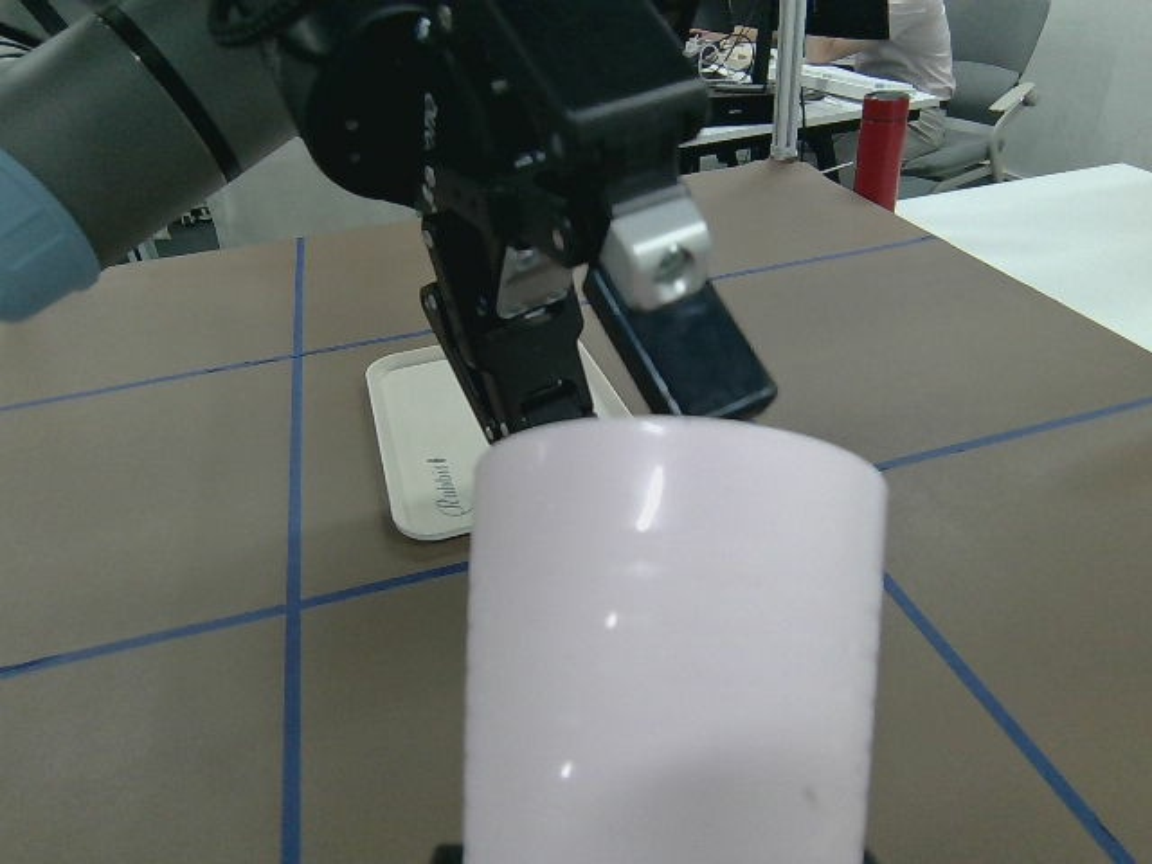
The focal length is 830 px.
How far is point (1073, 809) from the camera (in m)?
0.43
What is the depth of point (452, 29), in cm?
23.0
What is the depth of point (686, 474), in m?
0.15
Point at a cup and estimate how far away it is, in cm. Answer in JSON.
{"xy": [677, 571], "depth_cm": 14.7}
